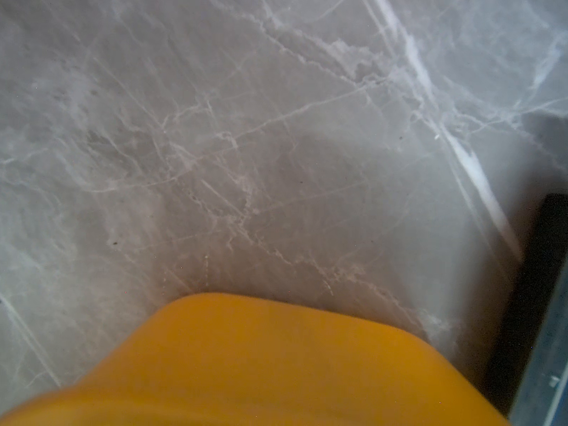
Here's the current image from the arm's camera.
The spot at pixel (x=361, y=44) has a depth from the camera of 9 centimeters.
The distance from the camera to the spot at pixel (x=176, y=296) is 11 centimeters.
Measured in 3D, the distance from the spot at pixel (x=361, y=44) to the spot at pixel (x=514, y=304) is 11 centimeters.
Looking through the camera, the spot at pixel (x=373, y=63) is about 9 centimeters away.
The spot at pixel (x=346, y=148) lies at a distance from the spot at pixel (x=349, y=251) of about 4 centimeters.
